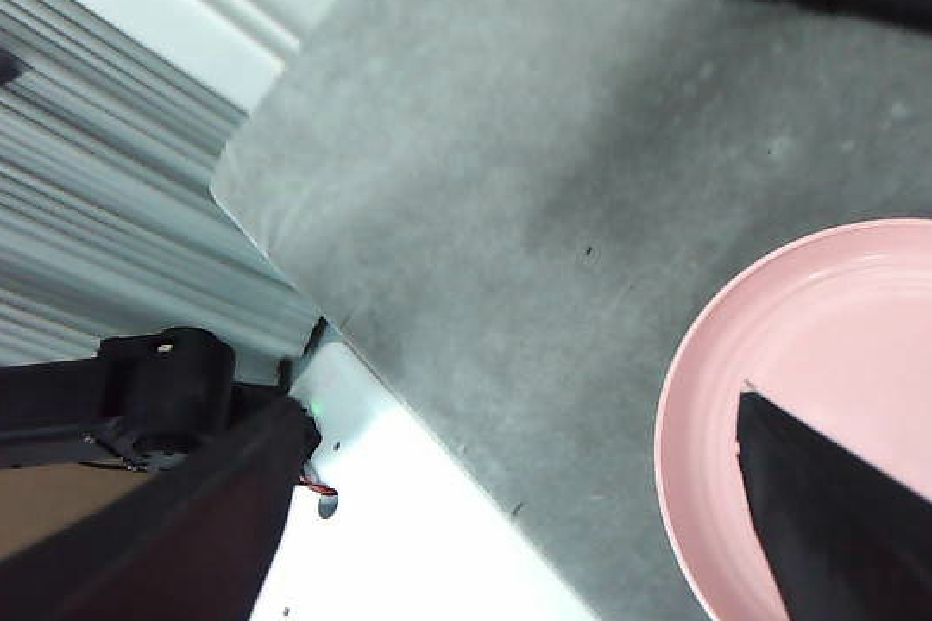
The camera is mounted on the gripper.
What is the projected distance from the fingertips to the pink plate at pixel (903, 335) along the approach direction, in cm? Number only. 20.7
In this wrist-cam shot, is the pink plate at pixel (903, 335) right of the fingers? yes
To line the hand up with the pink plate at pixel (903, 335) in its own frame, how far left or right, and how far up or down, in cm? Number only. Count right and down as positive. 17.2, 9.8
